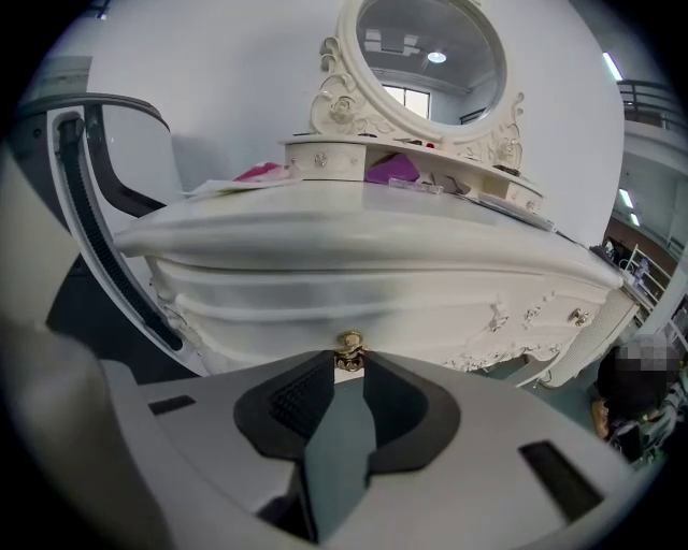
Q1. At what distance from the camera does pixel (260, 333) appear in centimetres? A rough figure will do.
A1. 11 cm.

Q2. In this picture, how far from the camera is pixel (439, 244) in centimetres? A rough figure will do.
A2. 9 cm.

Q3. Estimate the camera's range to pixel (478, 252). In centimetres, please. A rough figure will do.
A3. 10 cm.

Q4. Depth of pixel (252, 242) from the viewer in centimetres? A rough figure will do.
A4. 8 cm.

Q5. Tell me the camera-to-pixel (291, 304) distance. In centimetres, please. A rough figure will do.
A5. 10 cm.

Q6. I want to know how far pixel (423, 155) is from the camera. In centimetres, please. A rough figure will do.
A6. 30 cm.

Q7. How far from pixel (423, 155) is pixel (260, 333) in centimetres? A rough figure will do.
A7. 43 cm.

